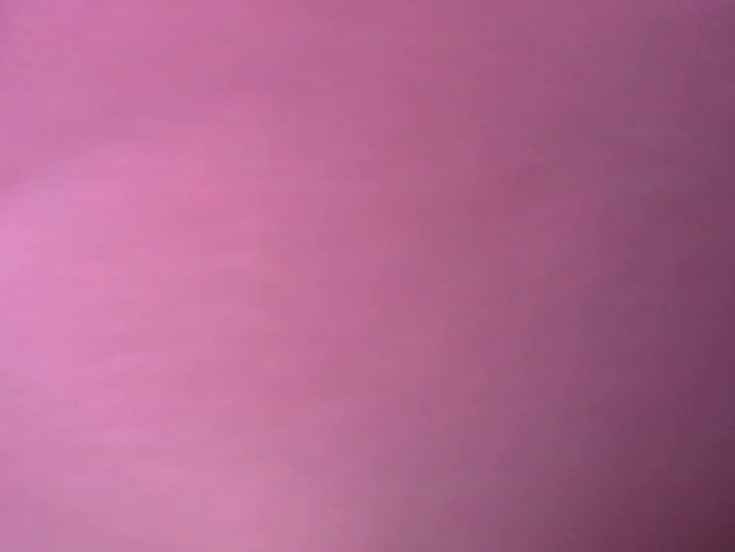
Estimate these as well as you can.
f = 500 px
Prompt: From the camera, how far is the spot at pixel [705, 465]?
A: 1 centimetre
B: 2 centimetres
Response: B

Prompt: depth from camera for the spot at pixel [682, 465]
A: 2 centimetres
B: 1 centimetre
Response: A

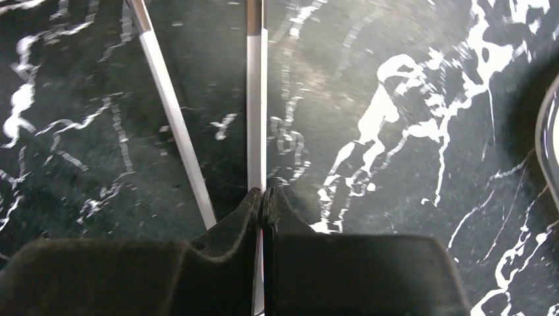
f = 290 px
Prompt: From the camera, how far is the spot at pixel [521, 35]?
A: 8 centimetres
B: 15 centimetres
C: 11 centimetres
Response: B

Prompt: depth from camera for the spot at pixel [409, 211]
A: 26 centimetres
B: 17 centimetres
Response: B

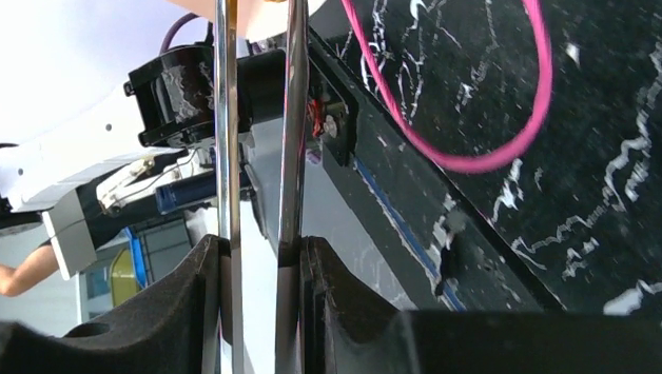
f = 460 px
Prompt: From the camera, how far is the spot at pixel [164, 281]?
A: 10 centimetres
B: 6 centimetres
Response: A

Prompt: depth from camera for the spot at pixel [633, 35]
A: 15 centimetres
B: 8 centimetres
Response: A

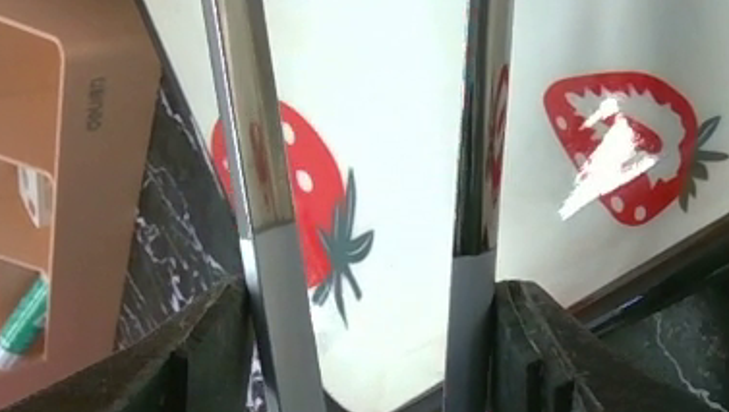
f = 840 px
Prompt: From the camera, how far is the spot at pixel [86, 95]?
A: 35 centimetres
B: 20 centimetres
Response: A

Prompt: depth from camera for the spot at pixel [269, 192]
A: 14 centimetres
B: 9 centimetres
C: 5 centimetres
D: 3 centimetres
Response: A

